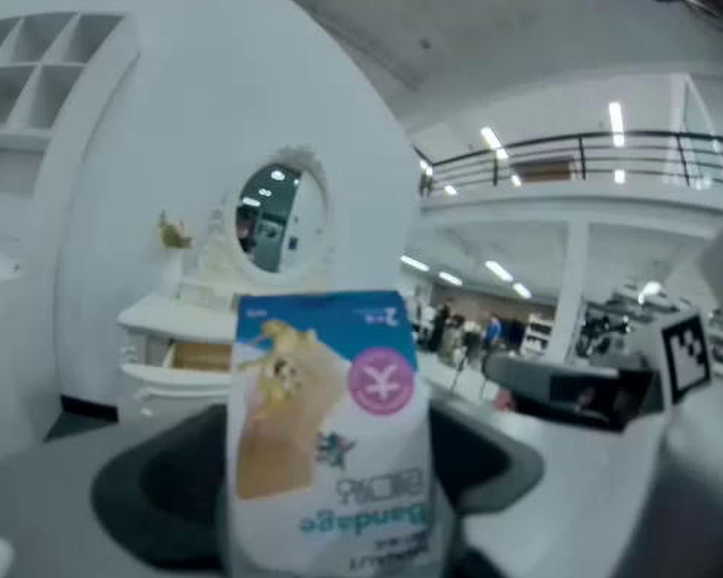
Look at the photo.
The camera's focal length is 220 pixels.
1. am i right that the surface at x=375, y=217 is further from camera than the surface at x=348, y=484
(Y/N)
Y
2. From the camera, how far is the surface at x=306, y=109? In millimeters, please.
965 mm
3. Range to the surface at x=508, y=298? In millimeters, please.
5692 mm
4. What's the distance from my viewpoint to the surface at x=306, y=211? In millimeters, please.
1071 mm
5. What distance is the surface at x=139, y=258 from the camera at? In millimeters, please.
640 mm
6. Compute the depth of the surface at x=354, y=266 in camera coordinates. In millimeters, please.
1300 mm
